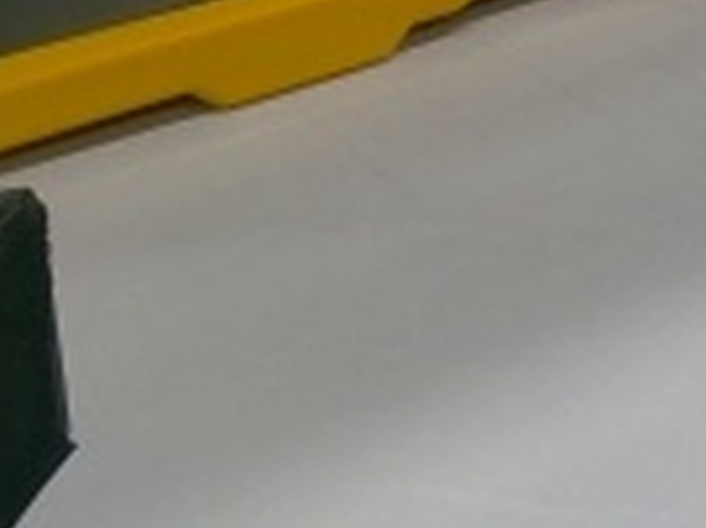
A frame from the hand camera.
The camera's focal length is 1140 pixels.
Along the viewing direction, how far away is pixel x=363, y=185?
around 26.7 centimeters
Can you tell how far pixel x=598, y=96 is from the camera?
around 29.1 centimeters
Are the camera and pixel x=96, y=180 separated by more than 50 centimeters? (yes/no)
no
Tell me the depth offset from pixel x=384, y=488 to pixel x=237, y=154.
around 9.3 centimeters
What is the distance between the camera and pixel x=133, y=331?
around 23.1 centimeters
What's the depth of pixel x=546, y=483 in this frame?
around 18.7 centimeters
